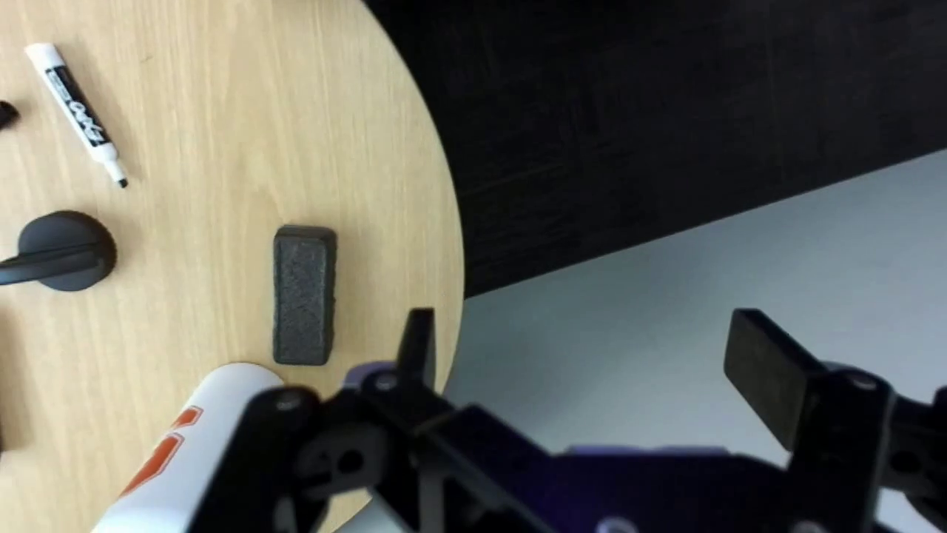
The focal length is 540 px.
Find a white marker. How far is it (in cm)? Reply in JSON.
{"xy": [78, 115], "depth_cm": 42.9}
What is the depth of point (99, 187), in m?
0.463
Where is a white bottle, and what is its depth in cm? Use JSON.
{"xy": [186, 458], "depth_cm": 39.1}
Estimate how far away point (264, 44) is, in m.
0.442
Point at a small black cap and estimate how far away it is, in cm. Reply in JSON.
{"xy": [7, 115], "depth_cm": 42.8}
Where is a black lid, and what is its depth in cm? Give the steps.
Position in the image: (67, 250)
Opposite edges: (58, 211), (58, 290)
Apparent span = 290 − 211 = 79 px
Physical span ≈ 6.8 cm
Depth = focal length × physical span / apparent span = 540 × 6.8 / 79 = 46.5 cm
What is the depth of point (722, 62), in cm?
125.6
